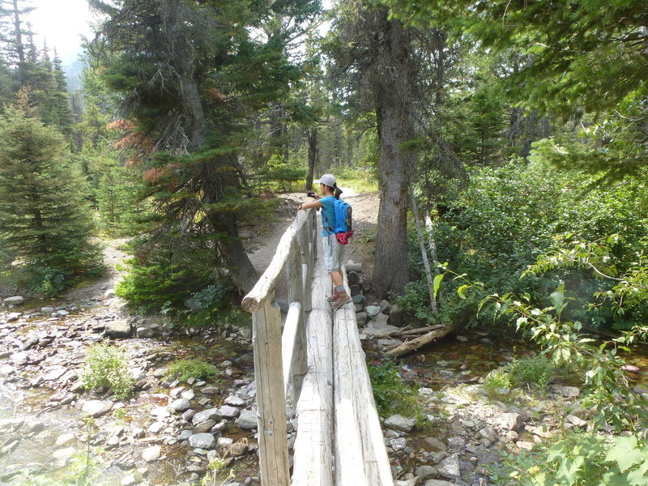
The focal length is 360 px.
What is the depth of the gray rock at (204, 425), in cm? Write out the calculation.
Opposite edges: (193, 431), (216, 422)
Real size: about 40.9 cm
Apparent size = sqrt((216 - 193)^2 + (431 - 422)^2) = 25 px
Depth = focal length * real size / apparent size = 360 * 40.9 / 25 = 589.0 cm
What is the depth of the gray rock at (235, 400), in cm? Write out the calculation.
Opposite edges: (224, 401), (245, 403)
Real size: about 39.7 cm
Apparent size = sqrt((245 - 224)^2 + (403 - 401)^2) = 21 px
Depth = focal length * real size / apparent size = 360 * 39.7 / 21 = 680.6 cm
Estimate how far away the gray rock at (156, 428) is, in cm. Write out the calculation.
Opposite edges: (149, 433), (164, 422)
Real size: about 30.8 cm
Apparent size = sqrt((164 - 149)^2 + (433 - 422)^2) = 19 px
Depth = focal length * real size / apparent size = 360 * 30.8 / 19 = 583.6 cm
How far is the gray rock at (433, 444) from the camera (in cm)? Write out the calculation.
Opposite edges: (422, 445), (445, 445)
Real size: about 32.2 cm
Apparent size = 445 - 422 = 23 px
Depth = focal length * real size / apparent size = 360 * 32.2 / 23 = 504.0 cm
